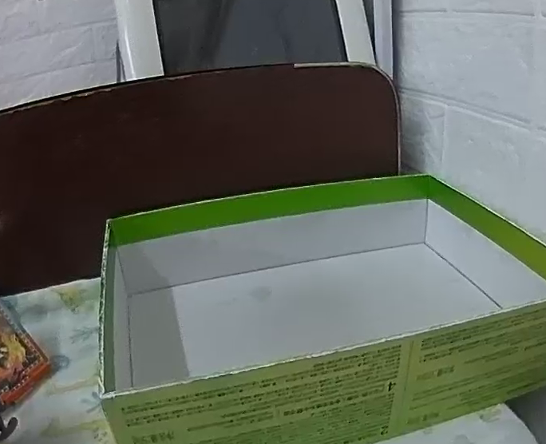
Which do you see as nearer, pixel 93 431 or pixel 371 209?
pixel 93 431

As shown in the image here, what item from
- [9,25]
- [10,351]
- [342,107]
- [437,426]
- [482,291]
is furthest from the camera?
[9,25]

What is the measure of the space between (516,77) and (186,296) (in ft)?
0.93

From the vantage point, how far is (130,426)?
18.0 cm

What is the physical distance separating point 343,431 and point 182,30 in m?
0.32

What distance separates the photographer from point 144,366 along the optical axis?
0.950 feet

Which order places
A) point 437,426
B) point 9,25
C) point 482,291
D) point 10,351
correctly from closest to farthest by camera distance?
point 437,426
point 10,351
point 482,291
point 9,25

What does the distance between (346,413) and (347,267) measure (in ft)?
0.63

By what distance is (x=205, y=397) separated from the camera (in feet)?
0.60

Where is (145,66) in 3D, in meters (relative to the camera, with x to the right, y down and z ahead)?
(-0.098, -0.127, 0.371)

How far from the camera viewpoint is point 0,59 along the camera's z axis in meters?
0.73

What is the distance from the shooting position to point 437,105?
38.1cm

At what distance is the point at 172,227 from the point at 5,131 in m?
0.15

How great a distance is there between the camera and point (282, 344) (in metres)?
0.30

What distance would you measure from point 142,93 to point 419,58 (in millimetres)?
228

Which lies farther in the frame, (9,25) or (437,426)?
(9,25)

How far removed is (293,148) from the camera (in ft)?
1.25

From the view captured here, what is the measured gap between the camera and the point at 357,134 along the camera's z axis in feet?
1.28

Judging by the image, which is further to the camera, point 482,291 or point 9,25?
point 9,25

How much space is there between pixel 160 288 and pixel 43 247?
0.322ft

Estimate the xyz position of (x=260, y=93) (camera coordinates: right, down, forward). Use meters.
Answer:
(-0.009, -0.097, 0.360)

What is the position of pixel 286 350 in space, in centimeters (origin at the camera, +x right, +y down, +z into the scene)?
(0.9, 8.0, 29.9)

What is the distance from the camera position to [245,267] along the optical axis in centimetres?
38.9
